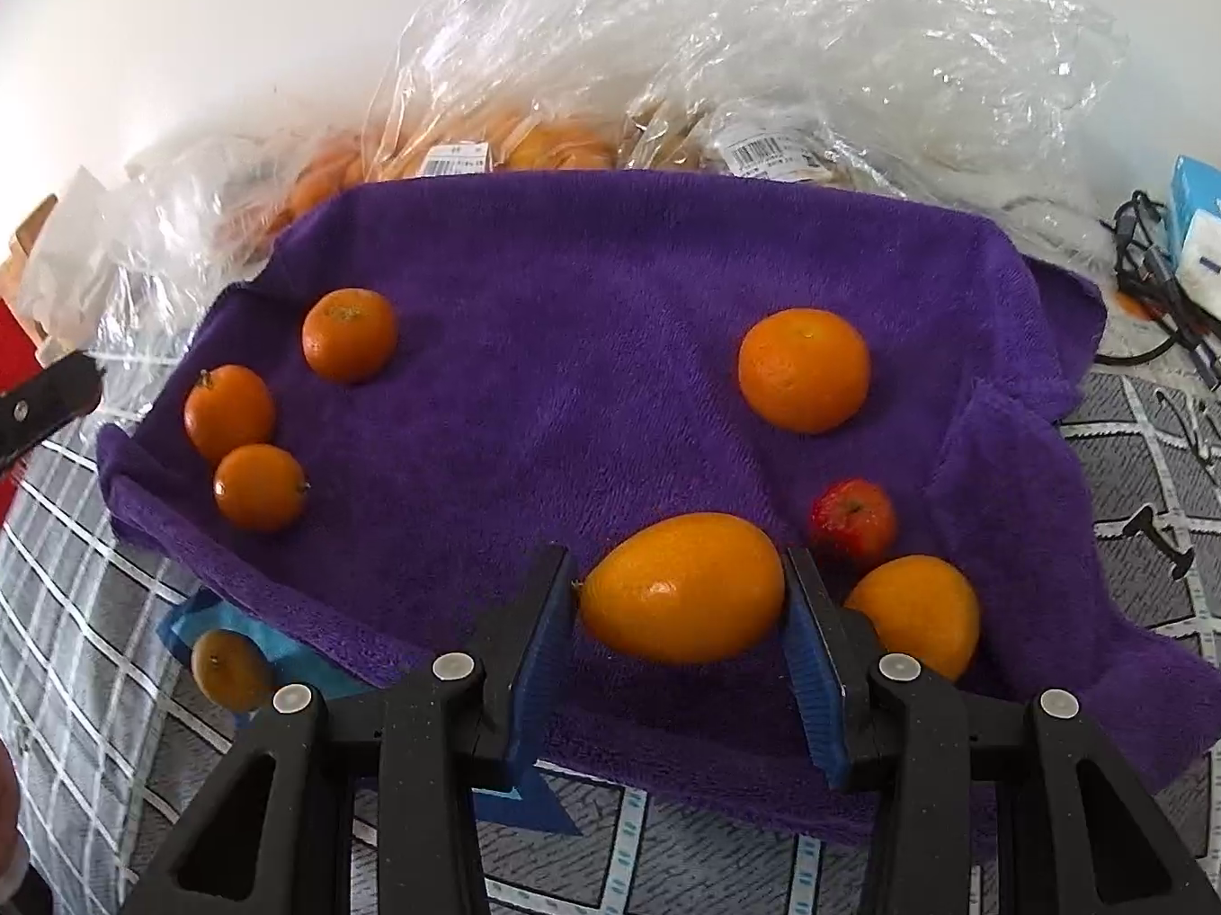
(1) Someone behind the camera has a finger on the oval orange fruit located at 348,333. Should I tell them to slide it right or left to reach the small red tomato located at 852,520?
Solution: right
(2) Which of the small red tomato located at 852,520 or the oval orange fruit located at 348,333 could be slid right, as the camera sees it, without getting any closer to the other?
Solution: the small red tomato
